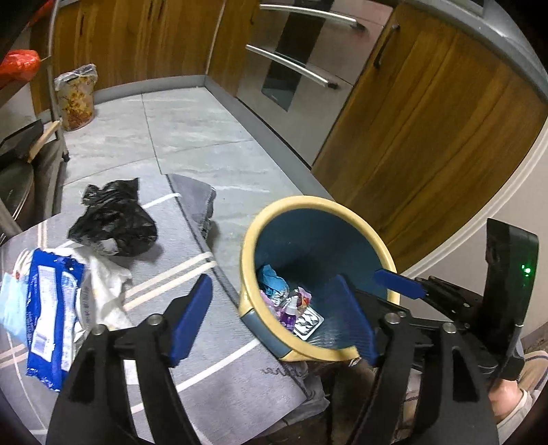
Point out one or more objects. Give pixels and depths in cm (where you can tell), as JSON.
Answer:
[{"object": "patterned bag", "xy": [75, 97]}, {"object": "purple spray bottle", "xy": [290, 310], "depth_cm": 41.5}, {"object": "grey striped mat", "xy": [192, 267], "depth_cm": 24.8}, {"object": "black bag", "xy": [113, 219], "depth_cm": 18.3}]

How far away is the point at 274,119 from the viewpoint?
74.8cm

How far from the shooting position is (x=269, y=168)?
2.626ft

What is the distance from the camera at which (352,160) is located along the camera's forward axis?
0.541 meters

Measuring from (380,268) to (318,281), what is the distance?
180mm

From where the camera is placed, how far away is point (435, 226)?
393mm

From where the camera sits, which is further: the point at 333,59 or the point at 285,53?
the point at 285,53

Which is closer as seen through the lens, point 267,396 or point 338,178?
point 267,396

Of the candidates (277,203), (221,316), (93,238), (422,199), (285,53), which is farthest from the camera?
(285,53)

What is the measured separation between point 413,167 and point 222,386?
54.1 cm

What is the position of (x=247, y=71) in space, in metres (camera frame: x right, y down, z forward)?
(-0.115, -0.683, 0.769)

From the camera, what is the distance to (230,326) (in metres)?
0.219

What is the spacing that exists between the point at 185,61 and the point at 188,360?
1453 millimetres

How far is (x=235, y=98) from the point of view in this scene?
921mm

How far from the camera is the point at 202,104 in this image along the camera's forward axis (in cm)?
100.2

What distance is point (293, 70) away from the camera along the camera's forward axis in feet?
1.910

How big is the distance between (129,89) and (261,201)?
1.130 metres

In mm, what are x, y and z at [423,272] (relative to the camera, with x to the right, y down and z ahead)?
(309, 102, 347)
